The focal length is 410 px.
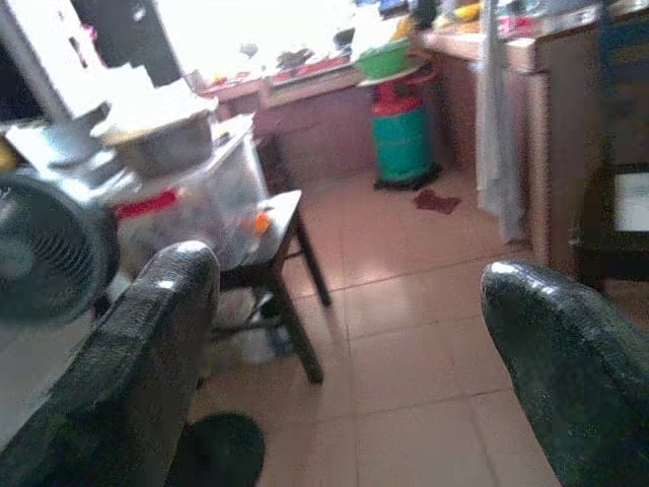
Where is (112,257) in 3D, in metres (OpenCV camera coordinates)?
(-0.366, 0.023, 0.695)

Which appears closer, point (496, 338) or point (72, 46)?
point (496, 338)

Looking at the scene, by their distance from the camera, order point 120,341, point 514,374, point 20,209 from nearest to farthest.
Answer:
point 120,341 < point 514,374 < point 20,209

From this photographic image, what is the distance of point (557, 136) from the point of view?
1.064 m

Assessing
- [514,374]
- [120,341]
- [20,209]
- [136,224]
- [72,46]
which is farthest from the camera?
[72,46]

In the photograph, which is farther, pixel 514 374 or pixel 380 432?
pixel 380 432

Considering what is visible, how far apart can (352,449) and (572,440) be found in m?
0.974

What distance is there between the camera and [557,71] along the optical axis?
989 millimetres

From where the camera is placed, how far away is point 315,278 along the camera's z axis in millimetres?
1372

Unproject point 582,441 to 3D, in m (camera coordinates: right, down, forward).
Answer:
(0.042, 0.033, 0.067)

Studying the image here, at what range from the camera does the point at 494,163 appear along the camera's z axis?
50.76 inches

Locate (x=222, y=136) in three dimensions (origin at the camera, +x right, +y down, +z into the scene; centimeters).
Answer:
(-28.1, -28.3, 109.2)

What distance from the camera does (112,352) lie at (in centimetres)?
6.0

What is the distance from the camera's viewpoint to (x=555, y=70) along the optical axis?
989mm

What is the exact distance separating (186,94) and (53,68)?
0.365 meters

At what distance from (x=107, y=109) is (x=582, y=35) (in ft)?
4.007

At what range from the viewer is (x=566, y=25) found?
969mm

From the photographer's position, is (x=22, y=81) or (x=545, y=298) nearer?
(x=545, y=298)

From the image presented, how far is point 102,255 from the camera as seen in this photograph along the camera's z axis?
0.667m

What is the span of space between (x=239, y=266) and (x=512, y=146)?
2.911ft

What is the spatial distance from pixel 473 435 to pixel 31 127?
46.87 inches

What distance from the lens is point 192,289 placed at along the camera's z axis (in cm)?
8.1

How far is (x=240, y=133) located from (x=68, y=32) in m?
0.570
